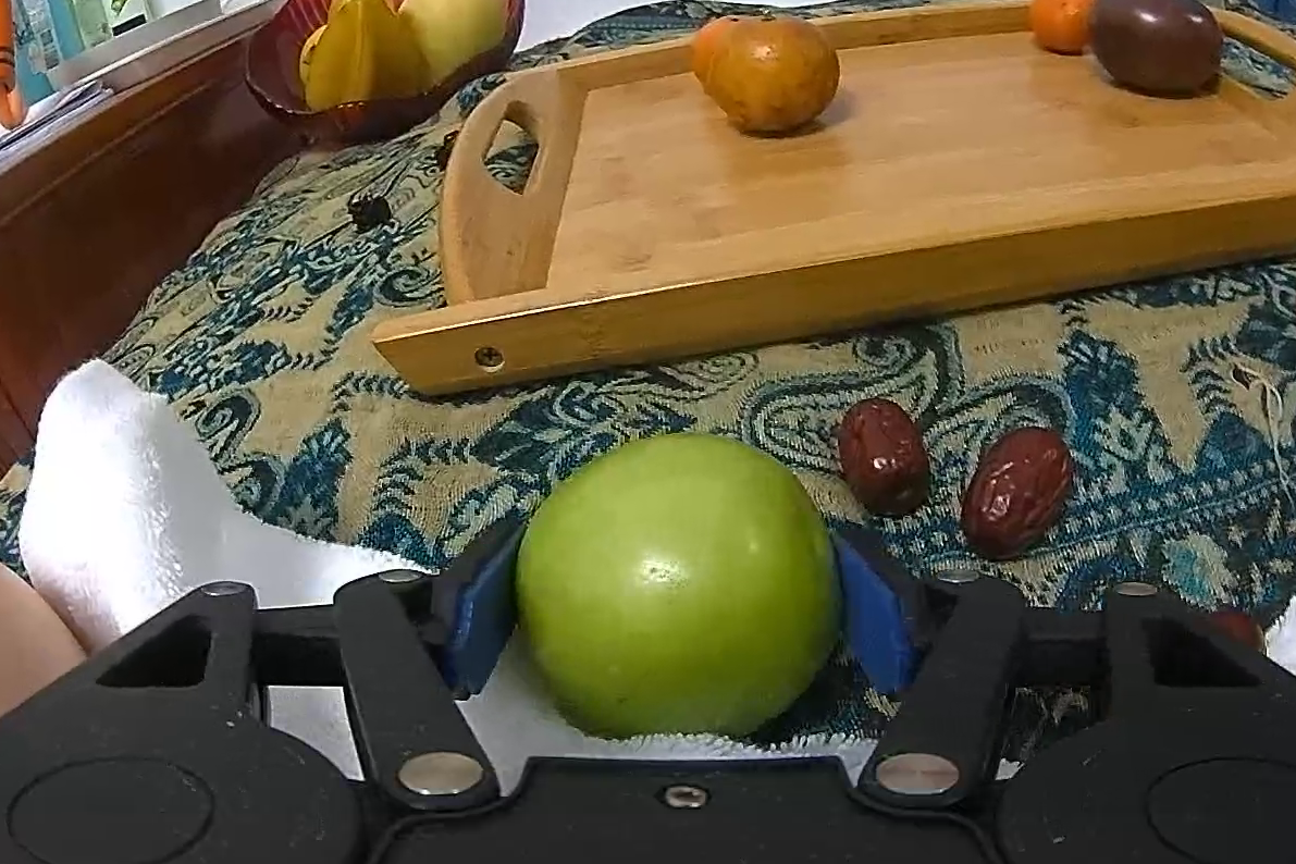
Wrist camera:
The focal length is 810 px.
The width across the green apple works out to 51 millimeters.
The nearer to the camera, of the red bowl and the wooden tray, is the wooden tray.
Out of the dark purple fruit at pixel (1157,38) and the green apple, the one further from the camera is the dark purple fruit.
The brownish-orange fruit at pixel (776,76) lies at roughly 299 millimeters from the camera.
